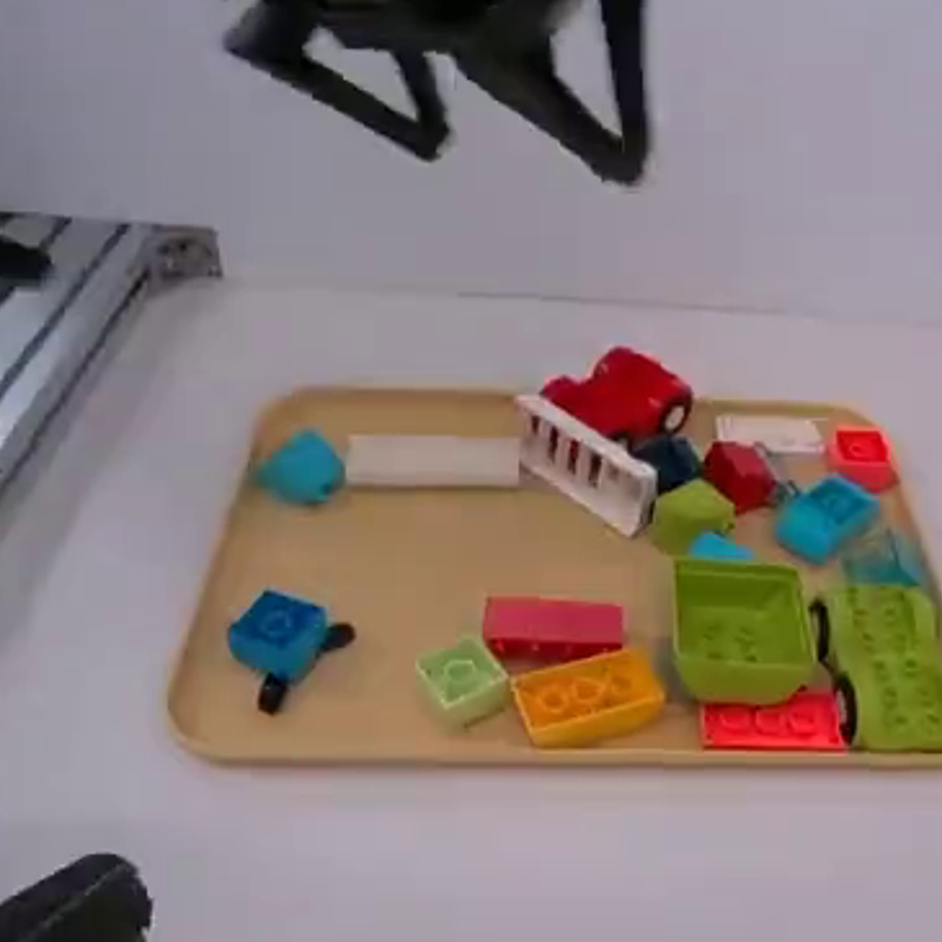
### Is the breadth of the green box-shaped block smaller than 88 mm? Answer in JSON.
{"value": true}

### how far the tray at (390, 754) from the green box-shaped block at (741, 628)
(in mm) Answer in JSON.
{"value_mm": 173}

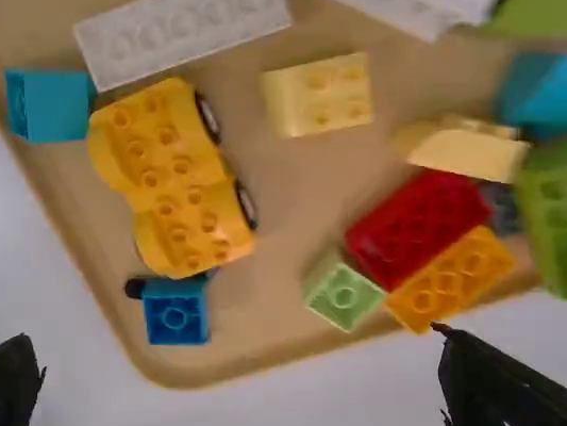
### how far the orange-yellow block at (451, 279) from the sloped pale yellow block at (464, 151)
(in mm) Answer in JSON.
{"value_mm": 70}

